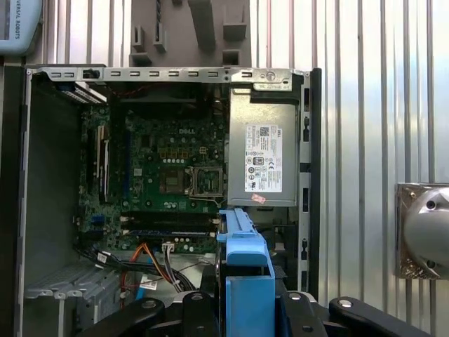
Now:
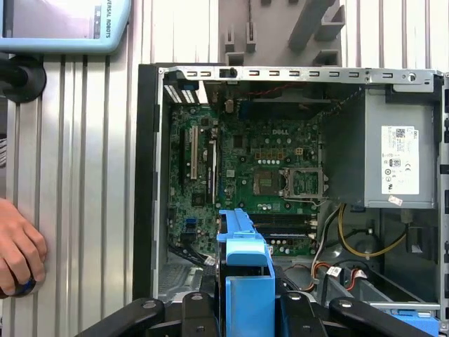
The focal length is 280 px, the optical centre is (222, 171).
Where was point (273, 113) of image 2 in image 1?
[161, 112]
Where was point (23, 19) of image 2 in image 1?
out of view
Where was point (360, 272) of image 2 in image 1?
hidden
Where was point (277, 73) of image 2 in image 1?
[137, 73]
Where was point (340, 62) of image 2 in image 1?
[248, 62]
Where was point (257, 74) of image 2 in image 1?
[119, 74]
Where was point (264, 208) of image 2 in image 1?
[169, 207]
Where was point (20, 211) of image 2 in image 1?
out of view
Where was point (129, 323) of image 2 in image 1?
on the gripper
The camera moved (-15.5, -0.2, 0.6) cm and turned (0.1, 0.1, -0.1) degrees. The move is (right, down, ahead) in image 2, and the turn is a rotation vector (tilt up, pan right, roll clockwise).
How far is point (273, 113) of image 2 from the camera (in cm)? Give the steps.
In image 1: (161, 112)
Lens distortion: small
Corrected for the turn = (161, 112) rotated by (-0.1, -0.1, 0.1) degrees = (161, 112)
Shift in x = 161 − 273 = -112 px
Pixels from centre = 161 − 222 = -61 px
Depth = (focal length × move right − pixels from centre × move ahead) ÷ shift = (280 × (-15.5) − (-61) × 0.6) ÷ (-112) = (-4340 − (-36.6)) ÷ (-112) = -4303.4 ÷ (-112) = 38.4 cm
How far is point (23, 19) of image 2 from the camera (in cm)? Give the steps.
In image 1: out of view, so can't triangulate
Depth by eye ≈ 46.6 cm
